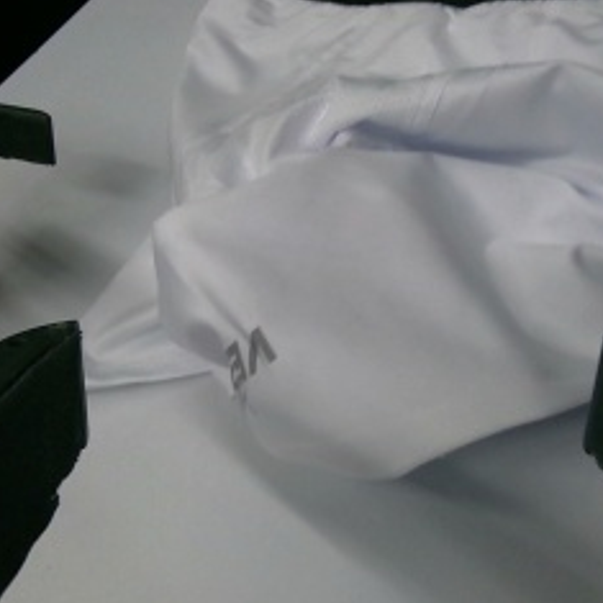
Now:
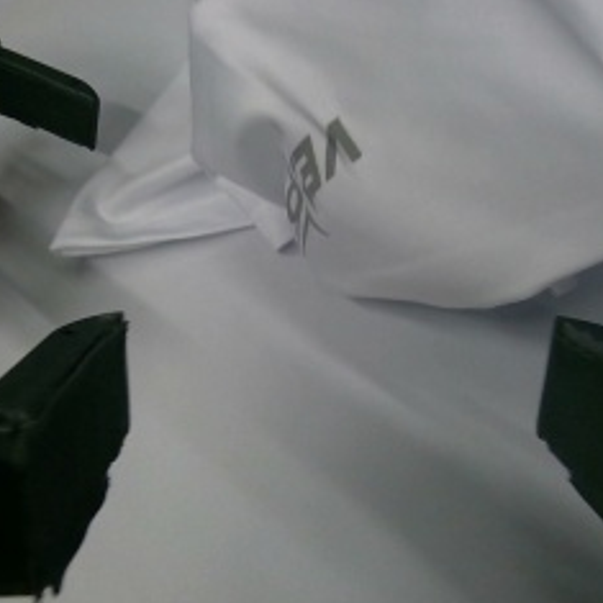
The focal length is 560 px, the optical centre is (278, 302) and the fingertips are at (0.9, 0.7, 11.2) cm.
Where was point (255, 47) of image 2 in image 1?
[201, 263]
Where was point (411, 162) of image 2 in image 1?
[314, 359]
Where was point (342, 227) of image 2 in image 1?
[265, 409]
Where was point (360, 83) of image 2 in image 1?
[279, 292]
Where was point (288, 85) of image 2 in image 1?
[222, 299]
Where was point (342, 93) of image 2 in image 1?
[264, 303]
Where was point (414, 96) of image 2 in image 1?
[318, 305]
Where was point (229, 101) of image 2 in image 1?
[180, 303]
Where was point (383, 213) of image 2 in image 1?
[295, 396]
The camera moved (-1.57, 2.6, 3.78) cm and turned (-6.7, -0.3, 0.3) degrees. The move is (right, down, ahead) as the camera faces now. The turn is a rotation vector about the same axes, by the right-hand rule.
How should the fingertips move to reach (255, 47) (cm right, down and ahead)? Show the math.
In image 1: (201, 263)
Lens distortion: small
Corrected for the turn = (201, 263) rotated by (6.7, 0.3, -0.3) degrees = (202, 197)
Parallax in y = 197 - 47 = 150 px
Pixels from centre = 197 - 302 = -105 px
Depth = (focal length × move down - pixels from centre × move ahead) / parallax = (560 × 2.6 - (-105) × 3.78) / 150 = (1456 - (-396.9)) / 150 = 1852.9 / 150 = 12.4 cm
Right of the camera = (x - centre x) × depth / focal length = (255 - 278) × 12.4 / 560 = -0.5 cm
Down from the camera = (y - centre y) × depth / focal length = (47 - 302) × 12.4 / 560 = -5.6 cm
Offset = (right, down, depth) - fingertips = (-0.5, -5.6, 12.4) - (0.9, 0.7, 11.2) = (-1.4, -6.3, 1.2) cm
Is that point where the fingertips would close? no
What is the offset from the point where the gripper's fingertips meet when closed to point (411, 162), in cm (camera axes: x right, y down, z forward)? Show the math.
In image 1: (314, 359)
Lens distortion: small
Corrected for the turn = (314, 359) rotated by (6.7, 0.3, -0.3) degrees = (317, 293)
Parallax in y = 293 - 162 = 131 px
Pixels from centre = 293 - 302 = -9 px
Depth = (focal length × move down - pixels from centre × move ahead) / parallax = (560 × 2.6 - (-9) × 3.78) / 131 = (1456 - (-34.02)) / 131 = 1490.02 / 131 = 11.4 cm
Right of the camera = (x - centre x) × depth / focal length = (411 - 278) × 11.4 / 560 = 2.7 cm
Down from the camera = (y - centre y) × depth / focal length = (162 - 302) × 11.4 / 560 = -2.9 cm
Offset = (right, down, depth) - fingertips = (2.7, -2.9, 11.4) - (0.9, 0.7, 11.2) = (1.8, -3.6, 0.2) cm
Is that point where the fingertips would close? no
